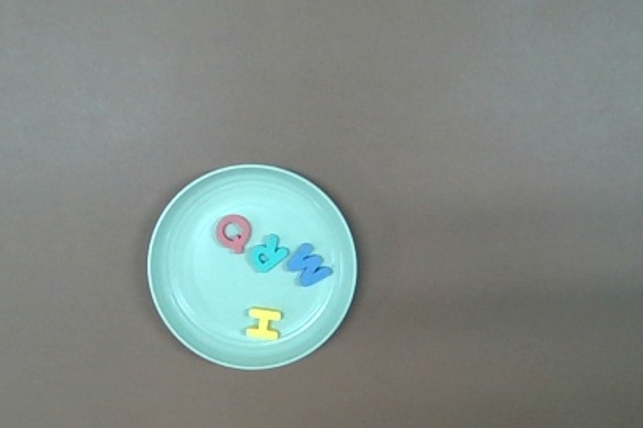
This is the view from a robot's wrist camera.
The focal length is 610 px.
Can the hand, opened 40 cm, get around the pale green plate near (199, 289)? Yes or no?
Yes
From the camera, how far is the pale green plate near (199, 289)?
Around 60.5 cm
